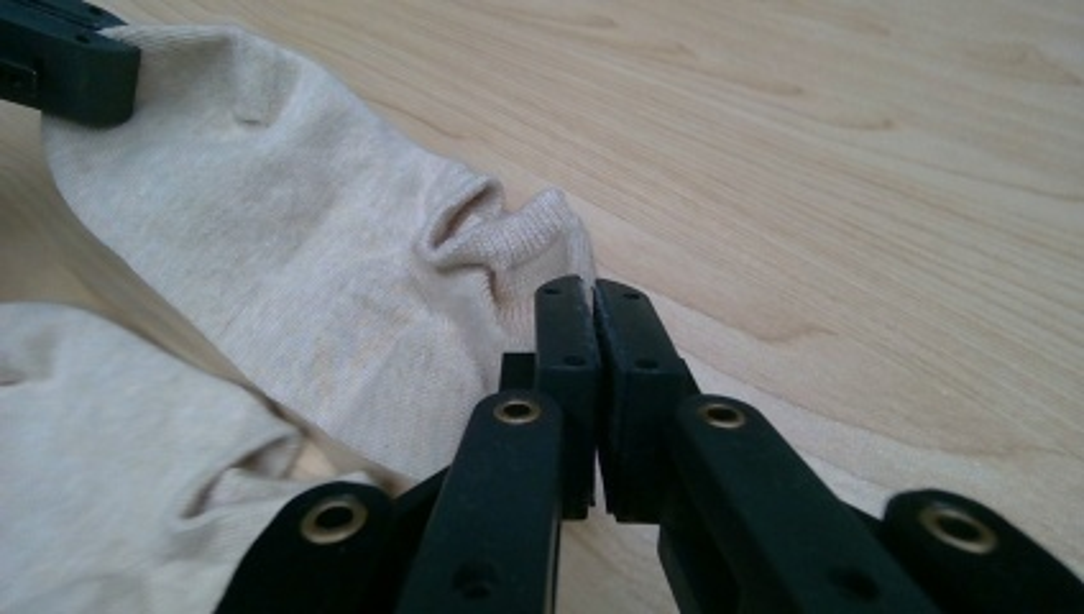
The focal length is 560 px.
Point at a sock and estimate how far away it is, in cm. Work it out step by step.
Position in the image: (341, 254)
Edge pixels: (223, 350), (371, 114)
Span in pixels = sqrt((371 - 223)^2 + (350 - 114)^2) = 279 px
Actual span ≈ 7.9 cm
Distance = focal length * actual span / span in pixels = 560 * 7.9 / 279 = 15.9 cm
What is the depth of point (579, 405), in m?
0.077
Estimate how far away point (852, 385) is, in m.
0.137
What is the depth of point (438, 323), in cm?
12.9
